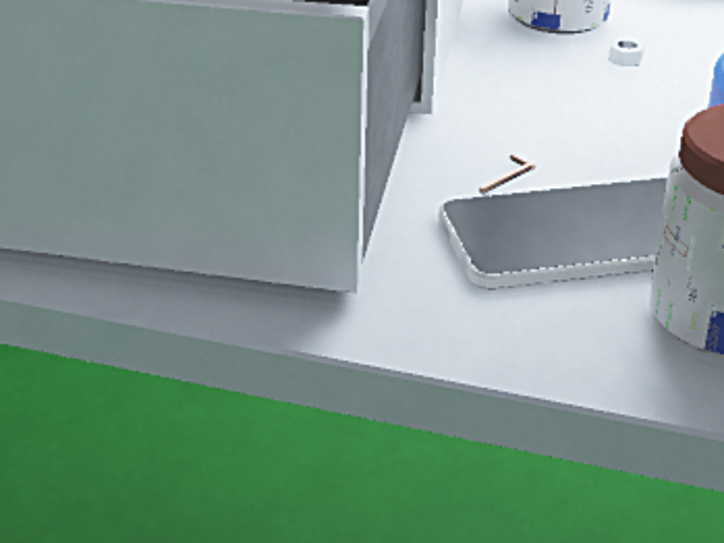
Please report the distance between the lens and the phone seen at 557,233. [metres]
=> 0.660
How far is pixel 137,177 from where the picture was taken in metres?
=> 0.600
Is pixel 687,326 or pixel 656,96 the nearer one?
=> pixel 687,326
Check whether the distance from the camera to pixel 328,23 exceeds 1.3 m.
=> no
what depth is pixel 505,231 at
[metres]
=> 0.660
